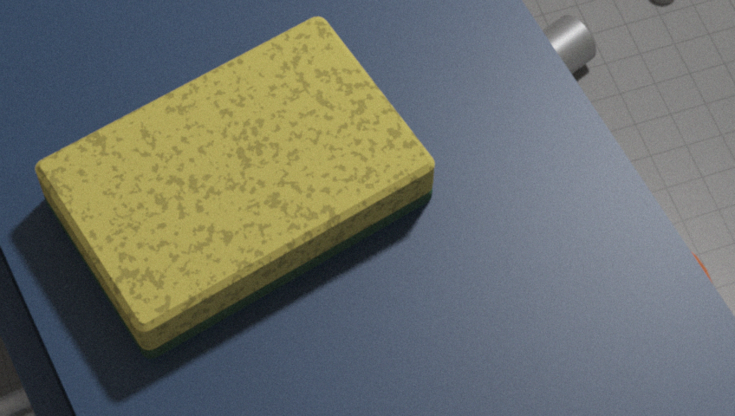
Input: Checking: how far is the point at (521, 240) from my camera right now? (in inches)
Output: It's 22.1 in away.
Input: Depth of the point at (166, 377) from the viewer? (in inches)
Output: 21.1 in.
Input: What distance is the sponge at (235, 184) from the camera at? (in inches)
Output: Approximately 21.4 in.
Input: How far is the sponge at (235, 184) located from the point at (463, 73)? (in inches)
Output: Straight line: 4.0 in.
Input: which one closer to camera, the point at (702, 252) or the point at (463, 73)?
Output: It looks like the point at (463, 73) is nearer.
Input: Checking: how far is the point at (702, 252) from the point at (521, 240)? (in inches)
Output: Just about 17.4 in.
